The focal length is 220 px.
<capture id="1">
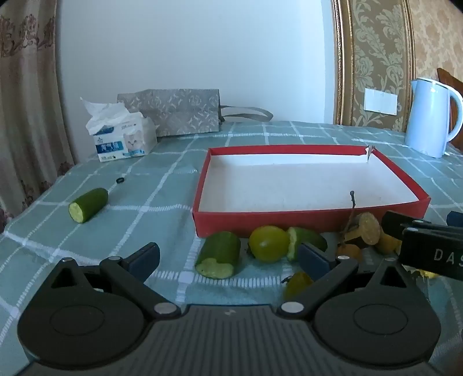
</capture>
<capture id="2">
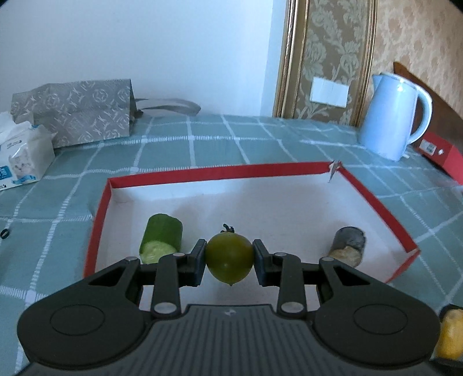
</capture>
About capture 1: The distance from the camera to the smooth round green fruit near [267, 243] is 7.2 inches.
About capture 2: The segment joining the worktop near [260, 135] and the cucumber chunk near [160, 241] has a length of 14.0 inches.
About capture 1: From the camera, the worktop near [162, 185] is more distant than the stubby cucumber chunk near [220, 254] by 6.4 inches.
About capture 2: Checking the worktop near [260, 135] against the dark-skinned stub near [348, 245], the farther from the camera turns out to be the worktop.
